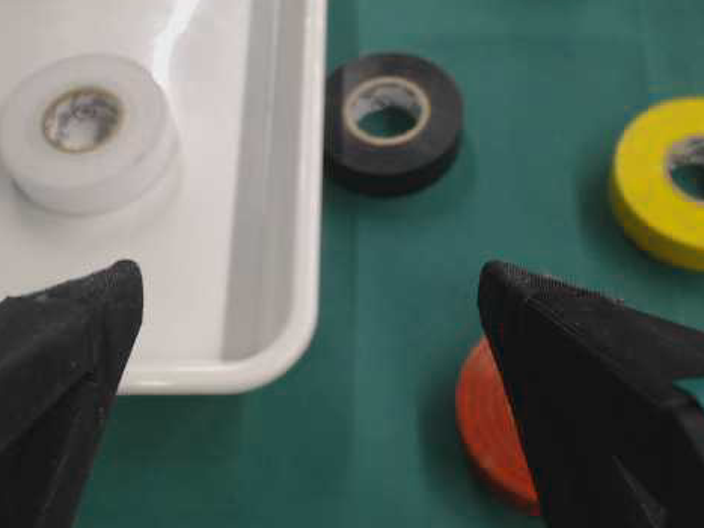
the spot at (x=688, y=492) depth (from camera) (centimetres): 9.7
camera distance difference the spot at (x=183, y=14) vs the spot at (x=564, y=415) (centimetres): 33.8
the spot at (x=329, y=33) depth value (centimetres): 46.4
viewer distance to the spot at (x=3, y=70) (centimetres): 46.2
lens-to-spot at (x=217, y=296) distance (centimetres): 39.6
range the spot at (x=688, y=492) to the spot at (x=3, y=70) (centimetres): 43.4
distance the spot at (x=629, y=2) to the spot at (x=217, y=296) (centimetres): 24.4
point-to-point distance the spot at (x=183, y=14)–the spot at (x=564, y=415) (centimetres): 38.5
